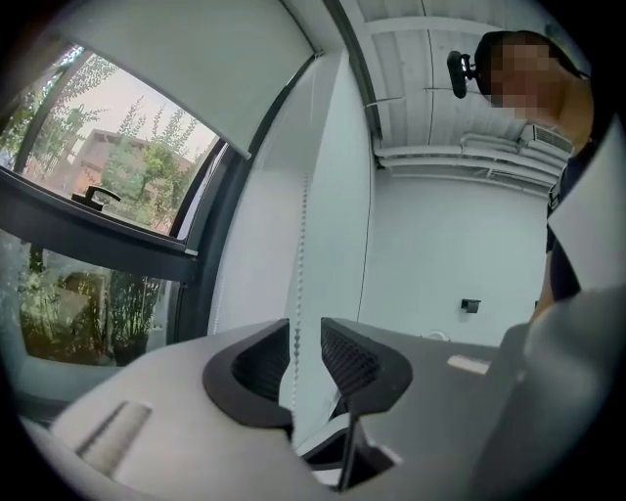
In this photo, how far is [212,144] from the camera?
420 mm

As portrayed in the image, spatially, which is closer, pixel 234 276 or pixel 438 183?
pixel 234 276

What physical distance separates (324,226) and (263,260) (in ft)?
0.466

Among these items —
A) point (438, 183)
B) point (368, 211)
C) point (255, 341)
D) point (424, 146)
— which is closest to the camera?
point (255, 341)

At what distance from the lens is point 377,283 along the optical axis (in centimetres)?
142.8

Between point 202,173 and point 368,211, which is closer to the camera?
point 202,173

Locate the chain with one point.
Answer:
(302, 227)

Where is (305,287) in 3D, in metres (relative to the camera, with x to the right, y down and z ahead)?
(-0.005, 0.072, 0.258)

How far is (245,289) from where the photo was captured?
272 mm

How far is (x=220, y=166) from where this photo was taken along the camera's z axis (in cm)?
34.1

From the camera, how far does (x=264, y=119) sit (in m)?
0.400

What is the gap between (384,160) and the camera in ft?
4.961

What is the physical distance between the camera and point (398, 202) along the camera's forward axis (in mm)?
1587

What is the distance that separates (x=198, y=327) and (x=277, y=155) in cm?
47.6

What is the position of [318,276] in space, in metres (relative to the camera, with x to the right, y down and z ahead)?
(0.020, 0.060, 0.300)

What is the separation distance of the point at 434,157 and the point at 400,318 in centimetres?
184.1

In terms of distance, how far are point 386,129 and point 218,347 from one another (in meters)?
1.954

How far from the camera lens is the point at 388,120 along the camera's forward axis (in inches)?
43.69
